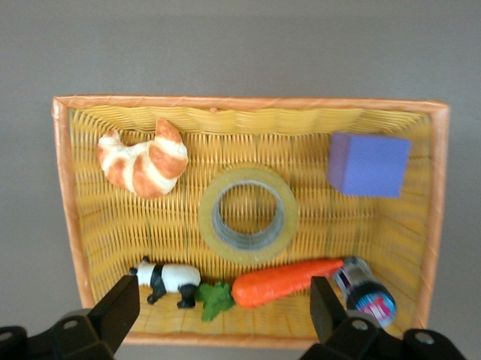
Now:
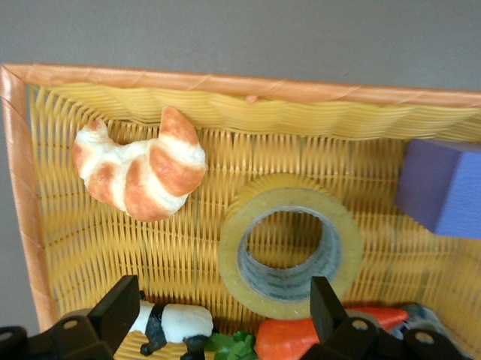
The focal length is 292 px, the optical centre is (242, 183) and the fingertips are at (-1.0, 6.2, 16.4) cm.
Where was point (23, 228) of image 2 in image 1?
[65, 204]
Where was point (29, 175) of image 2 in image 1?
[69, 168]
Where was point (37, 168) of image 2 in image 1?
[73, 163]
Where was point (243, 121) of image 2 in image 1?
[213, 125]
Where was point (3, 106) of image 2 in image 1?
[54, 122]
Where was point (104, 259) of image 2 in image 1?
[118, 232]
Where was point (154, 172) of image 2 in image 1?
[152, 162]
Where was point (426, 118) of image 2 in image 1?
[333, 116]
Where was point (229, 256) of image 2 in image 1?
[206, 219]
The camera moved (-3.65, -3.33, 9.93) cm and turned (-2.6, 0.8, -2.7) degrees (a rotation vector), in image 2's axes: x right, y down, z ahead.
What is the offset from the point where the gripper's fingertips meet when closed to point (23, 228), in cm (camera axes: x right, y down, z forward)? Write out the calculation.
Match in image 1: (65, 204)
Lens distortion: small
Corrected for the turn = (65, 204) rotated by (2.6, -0.8, 2.7) degrees = (59, 182)
Parallax in y = 182 - 228 = -46 px
Pixels from centre = 182 - 183 = -1 px
Depth = (focal length * move down - pixels from centre * move ahead) / parallax = (292 * (-3.33) - (-1) * 9.93) / (-46) = (-972.36 - (-9.93)) / (-46) = -962.43 / (-46) = 20.9 cm
Right of the camera: about -15.9 cm
Down from the camera: about 3.3 cm
Offset = (right, down, depth) - fingertips = (-15.9, 3.3, 20.9) - (-1.0, 6.2, 16.4) = (-14.9, -2.9, 4.5) cm
Between the fingers? no
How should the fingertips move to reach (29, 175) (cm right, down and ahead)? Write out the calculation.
Match in image 1: (69, 168)
Lens distortion: small
Corrected for the turn = (69, 168) rotated by (2.6, -0.8, 2.7) degrees = (64, 146)
Parallax in x = 64 - 29 = 35 px
Pixels from centre = 64 - 242 = -178 px
Depth = (focal length * move right - pixels from centre * move ahead) / parallax = (292 * (-3.65) - (-178) * 9.93) / 35 = (-1065.8 - (-1767.54)) / 35 = 701.74 / 35 = 20.0 cm
Right of the camera: about -14.8 cm
Down from the camera: about -0.5 cm
Offset = (right, down, depth) - fingertips = (-14.8, -0.5, 20.0) - (-1.0, 6.2, 16.4) = (-13.8, -6.7, 3.6) cm
Between the fingers? no
